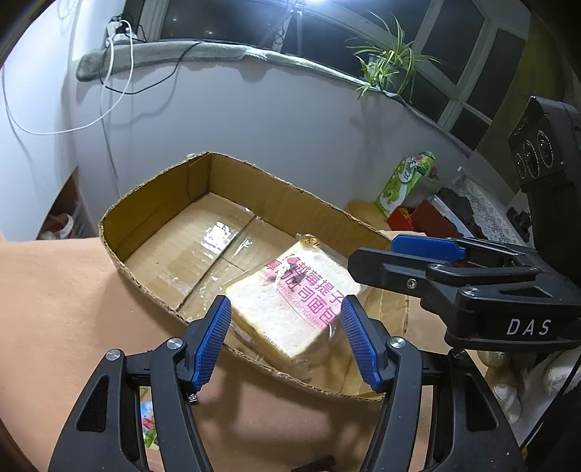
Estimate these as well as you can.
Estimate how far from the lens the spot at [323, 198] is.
Roughly 803 mm from the viewpoint.
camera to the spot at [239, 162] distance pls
About 240 mm.
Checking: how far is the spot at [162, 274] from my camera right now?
Depth: 184 mm.
